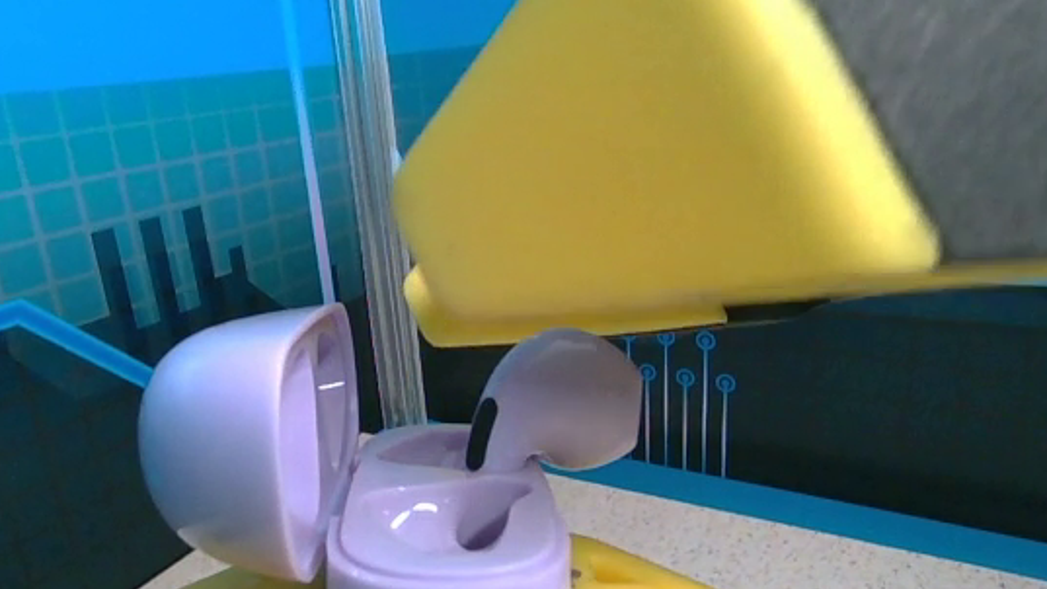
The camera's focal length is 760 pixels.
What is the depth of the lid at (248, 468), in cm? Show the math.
Actual size ≈ 2.0 cm
Edges: (248, 318), (248, 568)
Apparent size = 568 - 318 = 250 px
Distance from the camera = focal length * actual size / apparent size = 760 * 2.0 / 250 = 6.1 cm
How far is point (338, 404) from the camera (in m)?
0.079
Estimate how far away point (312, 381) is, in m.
0.069
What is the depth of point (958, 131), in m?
0.045
